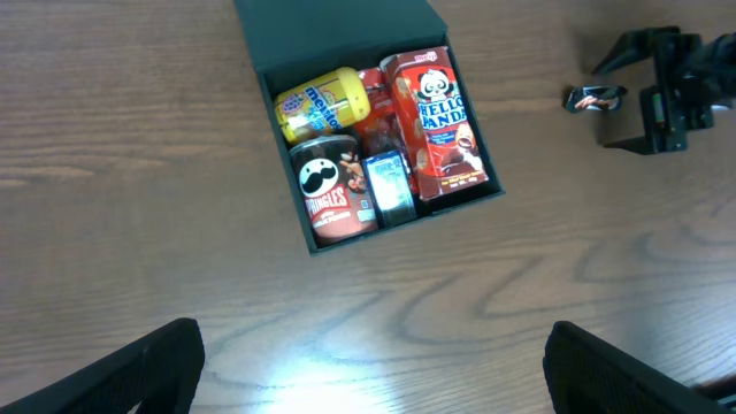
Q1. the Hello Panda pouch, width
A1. 65 mm

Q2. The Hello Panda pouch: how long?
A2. 139 mm

